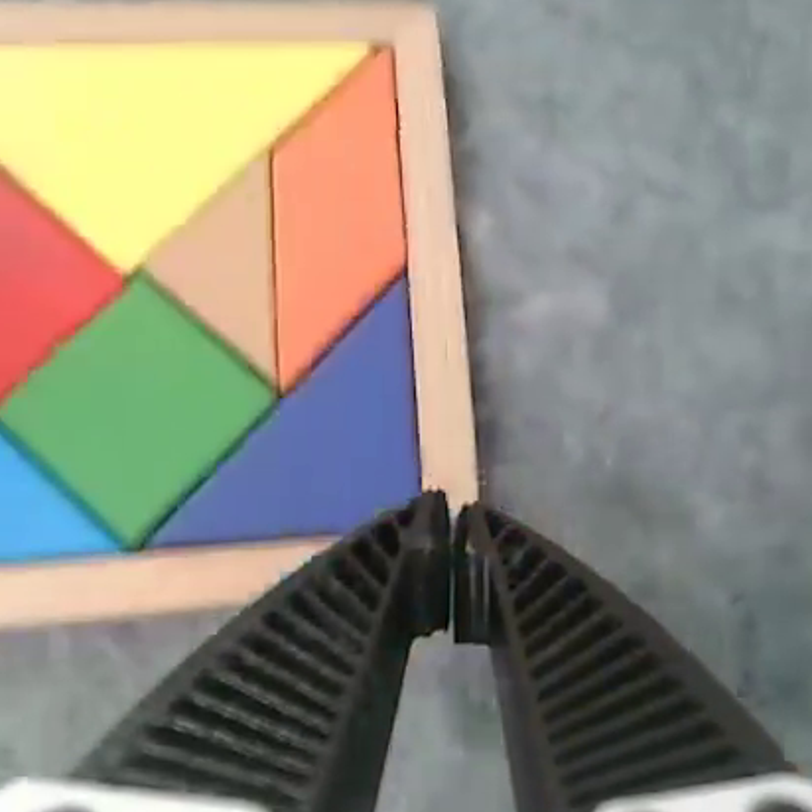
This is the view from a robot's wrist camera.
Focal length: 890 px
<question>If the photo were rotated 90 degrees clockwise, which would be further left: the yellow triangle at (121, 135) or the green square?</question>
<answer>the green square</answer>
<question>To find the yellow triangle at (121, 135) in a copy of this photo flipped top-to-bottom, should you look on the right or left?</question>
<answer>left</answer>
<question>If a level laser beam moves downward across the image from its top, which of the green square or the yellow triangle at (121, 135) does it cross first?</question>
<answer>the yellow triangle</answer>
